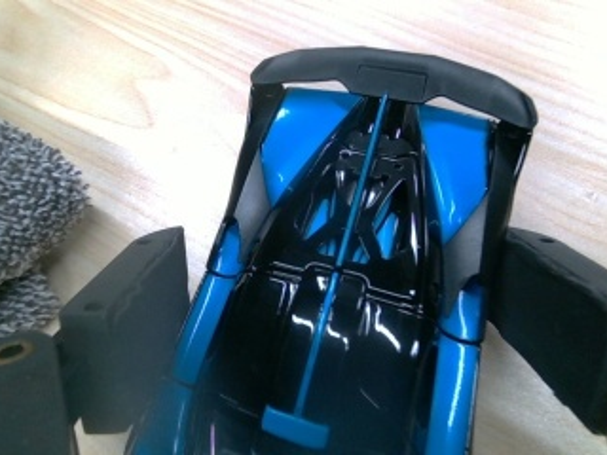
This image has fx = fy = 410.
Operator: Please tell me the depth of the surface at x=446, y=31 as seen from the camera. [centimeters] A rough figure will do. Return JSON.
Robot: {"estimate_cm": 15}
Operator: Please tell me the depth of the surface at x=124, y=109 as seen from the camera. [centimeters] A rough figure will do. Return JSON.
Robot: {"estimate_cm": 15}
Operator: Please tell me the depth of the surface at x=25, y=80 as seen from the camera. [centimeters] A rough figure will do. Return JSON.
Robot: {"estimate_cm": 16}
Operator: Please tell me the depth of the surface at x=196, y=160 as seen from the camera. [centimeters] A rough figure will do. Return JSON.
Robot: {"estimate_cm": 14}
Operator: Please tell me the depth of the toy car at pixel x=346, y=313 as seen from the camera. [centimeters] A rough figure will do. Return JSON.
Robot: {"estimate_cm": 7}
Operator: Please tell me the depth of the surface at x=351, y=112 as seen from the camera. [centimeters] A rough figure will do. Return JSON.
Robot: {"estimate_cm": 8}
